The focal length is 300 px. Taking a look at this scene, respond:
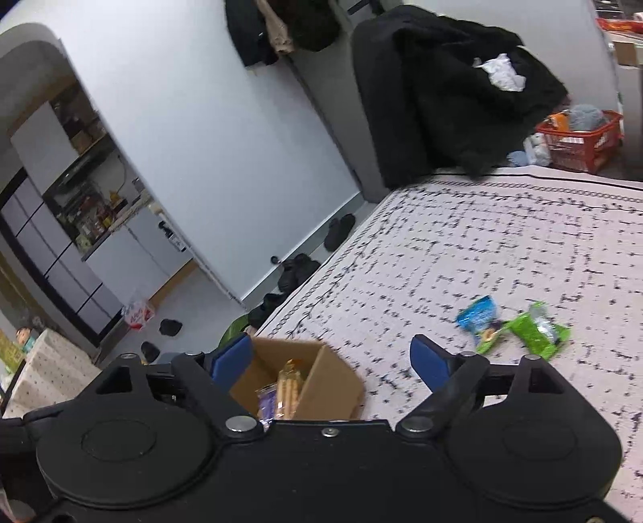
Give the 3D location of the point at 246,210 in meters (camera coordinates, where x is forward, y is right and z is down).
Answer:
(1.360, -0.396, -0.257)

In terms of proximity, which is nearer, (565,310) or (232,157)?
(565,310)

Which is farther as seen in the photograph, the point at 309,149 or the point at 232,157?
the point at 309,149

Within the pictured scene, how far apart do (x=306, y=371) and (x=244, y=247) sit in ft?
3.763

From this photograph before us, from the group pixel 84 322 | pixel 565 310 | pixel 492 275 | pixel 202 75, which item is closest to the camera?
pixel 565 310

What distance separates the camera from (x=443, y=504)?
3.4cm

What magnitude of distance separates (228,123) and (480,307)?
1.312 meters

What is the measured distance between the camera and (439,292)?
368 millimetres

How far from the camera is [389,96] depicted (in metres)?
0.479

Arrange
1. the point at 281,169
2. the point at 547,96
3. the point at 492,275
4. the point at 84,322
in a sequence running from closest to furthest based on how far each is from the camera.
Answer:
the point at 492,275, the point at 547,96, the point at 281,169, the point at 84,322

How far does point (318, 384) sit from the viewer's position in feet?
0.832

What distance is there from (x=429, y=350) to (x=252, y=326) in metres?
1.270

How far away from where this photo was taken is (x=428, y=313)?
0.356 meters

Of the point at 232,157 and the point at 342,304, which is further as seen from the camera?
the point at 232,157

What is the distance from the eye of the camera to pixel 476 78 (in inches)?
17.46

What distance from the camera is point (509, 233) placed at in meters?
0.363

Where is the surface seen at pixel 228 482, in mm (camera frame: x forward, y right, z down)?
(40, -18, 37)

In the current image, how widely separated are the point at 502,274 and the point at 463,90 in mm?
364

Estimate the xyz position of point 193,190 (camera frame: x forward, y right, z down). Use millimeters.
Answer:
(1197, -605, -331)

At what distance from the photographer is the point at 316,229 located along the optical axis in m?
1.594

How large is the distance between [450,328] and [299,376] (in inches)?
7.12

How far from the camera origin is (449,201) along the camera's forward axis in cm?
48.8

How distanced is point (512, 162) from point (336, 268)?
15.38 inches
